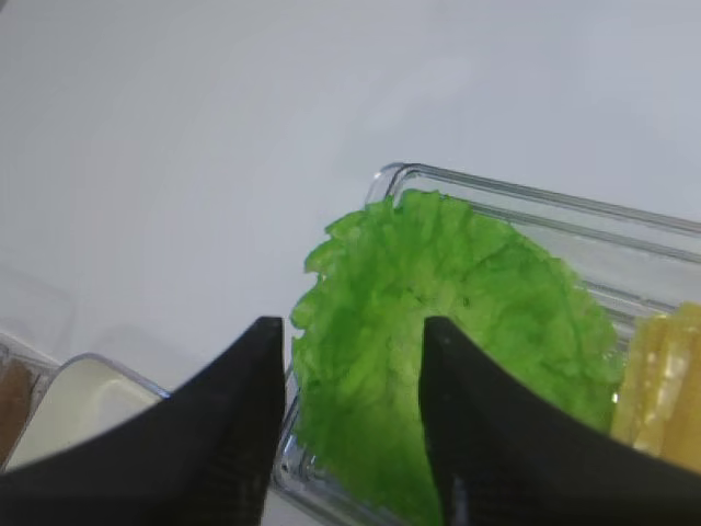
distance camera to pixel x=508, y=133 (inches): 11.4
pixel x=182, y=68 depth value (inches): 16.7
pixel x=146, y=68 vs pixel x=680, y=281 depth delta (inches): 9.2
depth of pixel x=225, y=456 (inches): 2.8
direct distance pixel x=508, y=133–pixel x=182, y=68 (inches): 10.6
